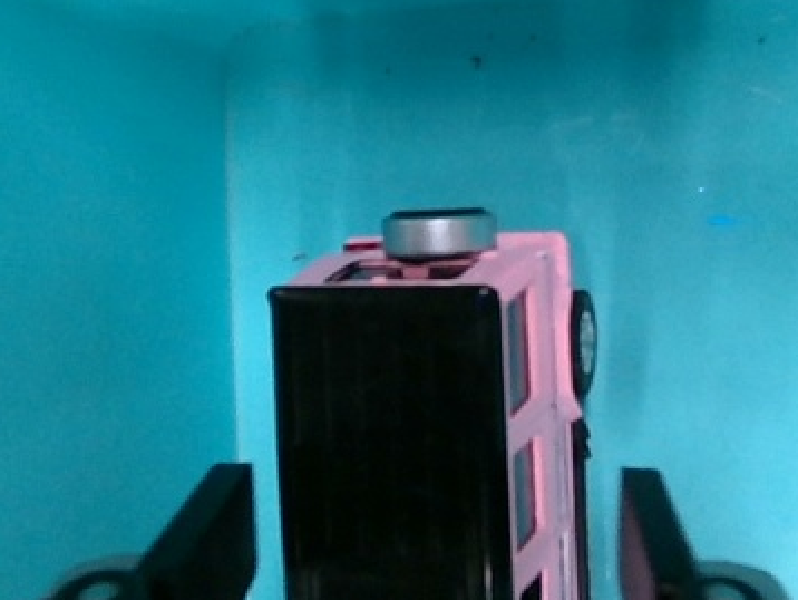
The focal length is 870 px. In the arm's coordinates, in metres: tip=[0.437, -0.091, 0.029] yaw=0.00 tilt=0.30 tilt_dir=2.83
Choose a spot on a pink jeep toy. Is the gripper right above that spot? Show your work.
Pink jeep toy: at (426, 478)
Where the gripper would land: (441, 505)
Error right in the image: about 0.006 m
Error up in the image: about 0.014 m
Image right, in the arm's axes = (cos(yaw), sin(yaw)) = (cos(0.00), sin(0.00)) = (1.000, 0.000)
Image up, in the arm's axes = (-sin(yaw), cos(yaw)) = (0.000, 1.000)
Move = error right * image right + error up * image up = 0.006 * (1.000, 0.000) + 0.014 * (0.000, 1.000) = (0.006, 0.014) m
Goal = tip + move = (0.437, -0.091) + (0.006, 0.014) = (0.443, -0.077) m
Length of the move = sqrt(0.006^2 + 0.014^2) = 0.015 m
Lined up (within 0.02 m)? 0.015 < 0.02, so yes
